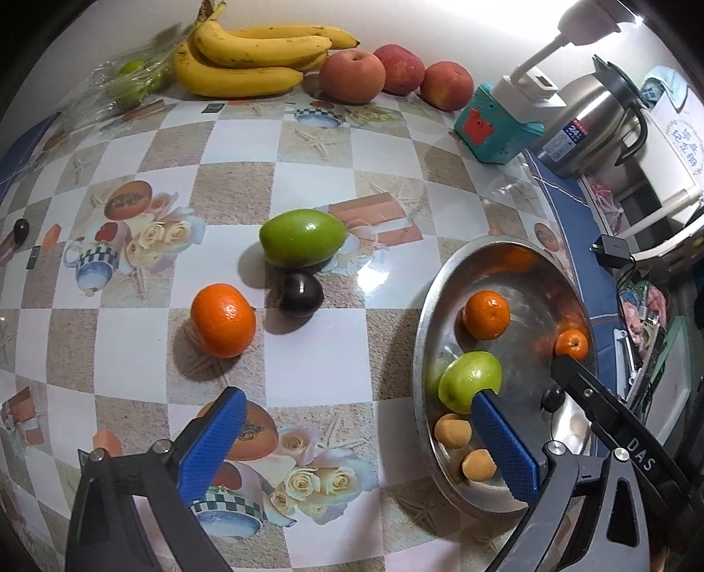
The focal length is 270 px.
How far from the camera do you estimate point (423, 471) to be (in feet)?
0.533

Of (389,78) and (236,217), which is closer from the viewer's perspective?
(236,217)

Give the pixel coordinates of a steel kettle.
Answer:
(585,123)

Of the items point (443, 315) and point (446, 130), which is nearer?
point (443, 315)

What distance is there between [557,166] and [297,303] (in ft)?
1.655

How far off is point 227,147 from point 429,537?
1.179 ft

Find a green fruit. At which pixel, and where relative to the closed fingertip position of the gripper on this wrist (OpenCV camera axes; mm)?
(302, 238), offset (-31, -76, 19)

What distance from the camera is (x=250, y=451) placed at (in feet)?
0.456

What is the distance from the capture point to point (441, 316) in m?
0.187

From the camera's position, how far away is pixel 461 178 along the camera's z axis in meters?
0.247

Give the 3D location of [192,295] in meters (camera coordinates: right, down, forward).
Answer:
(-0.107, -0.010, 0.153)

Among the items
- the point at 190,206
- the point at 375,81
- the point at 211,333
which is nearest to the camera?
the point at 211,333

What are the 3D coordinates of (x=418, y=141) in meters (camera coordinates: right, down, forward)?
(0.067, -0.183, 0.246)

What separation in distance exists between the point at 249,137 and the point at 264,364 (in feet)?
0.640

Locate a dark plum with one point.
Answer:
(302, 293)

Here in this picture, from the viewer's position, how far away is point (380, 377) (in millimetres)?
173

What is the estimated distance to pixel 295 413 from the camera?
153mm

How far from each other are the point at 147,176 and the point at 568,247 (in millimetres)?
495

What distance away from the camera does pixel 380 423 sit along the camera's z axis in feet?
0.541

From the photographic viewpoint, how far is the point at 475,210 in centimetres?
23.7

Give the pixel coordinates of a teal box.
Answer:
(496,125)
